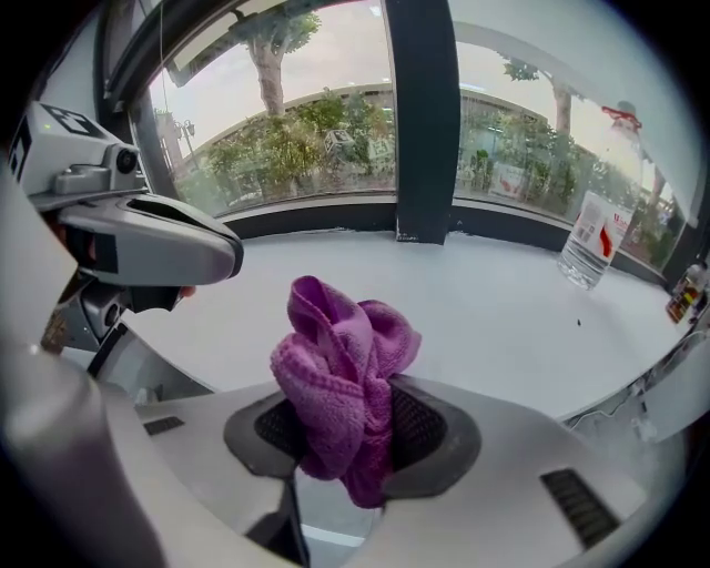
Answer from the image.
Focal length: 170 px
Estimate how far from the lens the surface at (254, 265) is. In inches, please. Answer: Roughly 10.1 inches
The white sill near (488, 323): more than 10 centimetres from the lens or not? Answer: Yep
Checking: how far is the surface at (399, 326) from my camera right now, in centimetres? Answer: Roughly 10.4 centimetres
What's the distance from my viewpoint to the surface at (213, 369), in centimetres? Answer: Roughly 13.1 centimetres
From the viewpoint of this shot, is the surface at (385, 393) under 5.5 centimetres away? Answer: Nope
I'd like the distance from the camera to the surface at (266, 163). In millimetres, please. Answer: Roughly 313 millimetres
